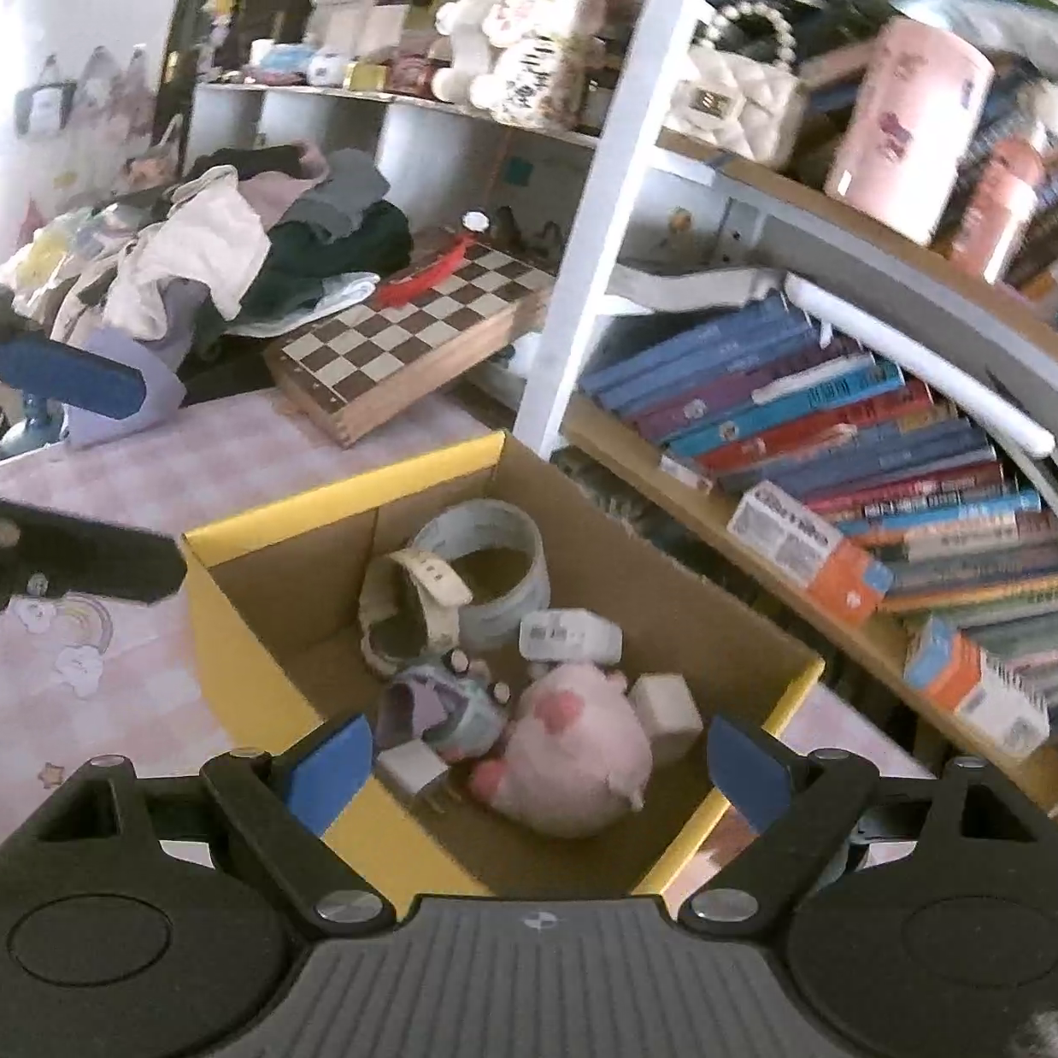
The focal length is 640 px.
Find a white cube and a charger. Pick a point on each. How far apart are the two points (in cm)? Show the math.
White cube: pixel (669, 706), depth ≈ 34.5 cm
Charger: pixel (571, 637), depth ≈ 34.5 cm
Difference across the image ≈ 6.8 cm
Depth difference = 34.5 - 34.5 = 0.0 cm
Straight-line distance = sqrt(difference across the image^2 + depth difference^2) = sqrt(6.8^2 + 0.0^2) = 6.8 cm
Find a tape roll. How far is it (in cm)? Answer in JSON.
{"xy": [498, 556], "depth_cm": 42.6}
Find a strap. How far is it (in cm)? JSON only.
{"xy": [434, 582], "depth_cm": 32.4}
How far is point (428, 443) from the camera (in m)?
0.584
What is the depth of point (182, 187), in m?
0.542
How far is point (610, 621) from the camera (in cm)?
38.3
